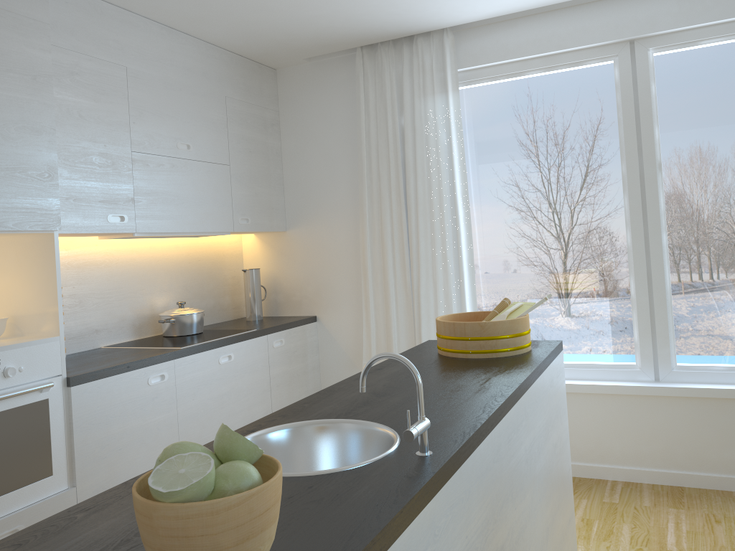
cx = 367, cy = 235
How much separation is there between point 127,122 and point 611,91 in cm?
267

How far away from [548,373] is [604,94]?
1.99 metres

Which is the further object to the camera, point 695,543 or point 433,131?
point 433,131

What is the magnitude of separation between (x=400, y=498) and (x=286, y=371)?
2975 mm

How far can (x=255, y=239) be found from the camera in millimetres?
4605

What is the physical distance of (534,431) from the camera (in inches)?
81.6

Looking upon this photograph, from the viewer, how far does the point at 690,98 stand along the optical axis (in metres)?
3.48

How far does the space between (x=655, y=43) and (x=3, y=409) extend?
142 inches

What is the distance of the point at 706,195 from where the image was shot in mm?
3446

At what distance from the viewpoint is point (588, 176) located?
371cm

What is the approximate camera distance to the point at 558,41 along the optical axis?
368cm

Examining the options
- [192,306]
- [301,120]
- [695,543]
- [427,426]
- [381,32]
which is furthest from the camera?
[301,120]

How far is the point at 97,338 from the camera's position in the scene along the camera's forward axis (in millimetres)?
3439

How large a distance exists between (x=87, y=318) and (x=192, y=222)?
75 centimetres

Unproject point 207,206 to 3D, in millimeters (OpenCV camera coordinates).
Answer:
(-941, -172, 3743)

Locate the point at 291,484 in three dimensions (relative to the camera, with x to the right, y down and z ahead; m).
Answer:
(-0.15, 0.48, 1.23)

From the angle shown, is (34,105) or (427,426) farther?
(34,105)

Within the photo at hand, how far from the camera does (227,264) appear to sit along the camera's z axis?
14.7ft

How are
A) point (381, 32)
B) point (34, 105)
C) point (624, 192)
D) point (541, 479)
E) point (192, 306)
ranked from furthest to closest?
point (192, 306) → point (381, 32) → point (624, 192) → point (34, 105) → point (541, 479)

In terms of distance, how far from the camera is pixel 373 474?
49.3 inches

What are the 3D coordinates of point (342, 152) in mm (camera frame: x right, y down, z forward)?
(-172, -561, 4296)

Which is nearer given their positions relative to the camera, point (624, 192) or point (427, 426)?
point (427, 426)

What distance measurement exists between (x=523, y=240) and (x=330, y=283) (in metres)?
1.33
